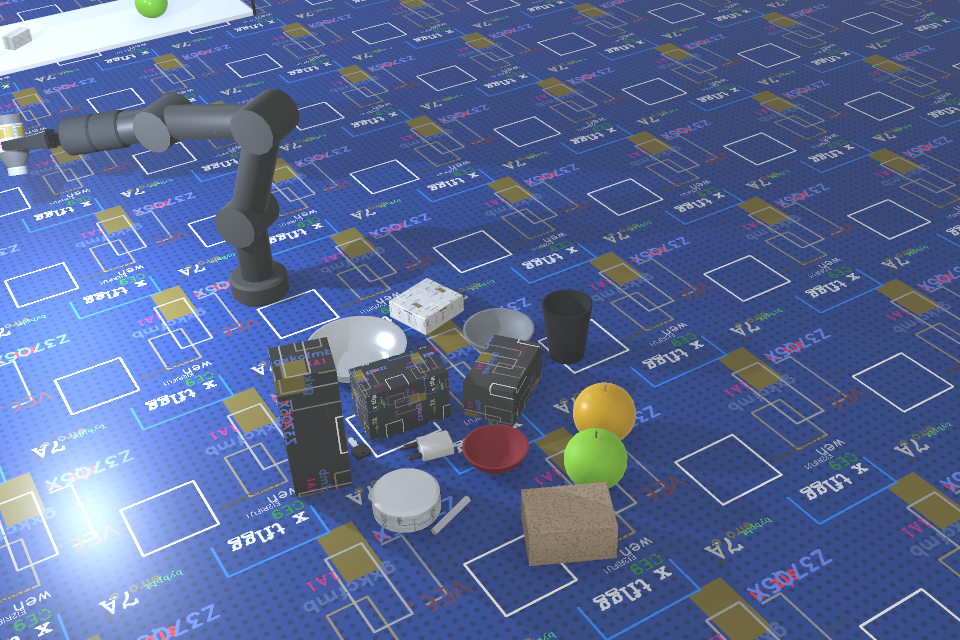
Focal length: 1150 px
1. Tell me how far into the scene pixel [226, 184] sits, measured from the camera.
approx. 2.15 metres
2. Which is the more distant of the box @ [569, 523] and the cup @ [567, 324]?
the cup
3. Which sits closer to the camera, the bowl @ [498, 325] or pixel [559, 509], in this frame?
pixel [559, 509]
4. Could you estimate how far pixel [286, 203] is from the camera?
approx. 2.08 metres
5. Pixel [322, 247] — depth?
approx. 1.96 metres
